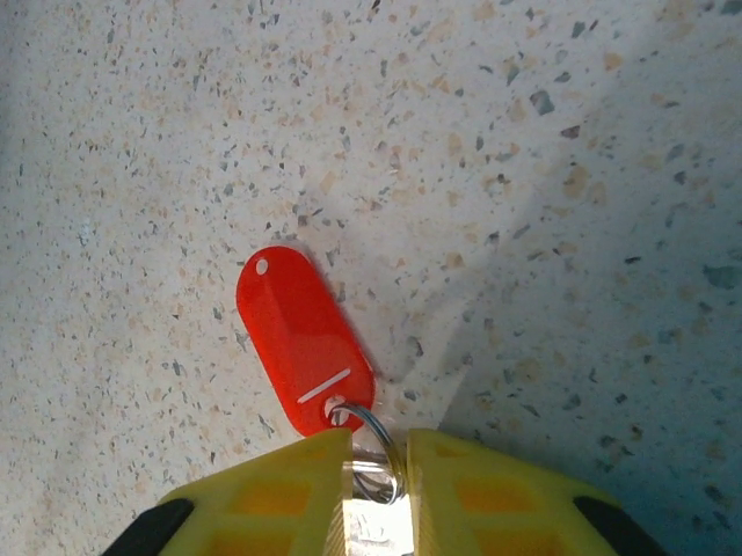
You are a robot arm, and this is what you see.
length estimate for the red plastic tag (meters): 0.039
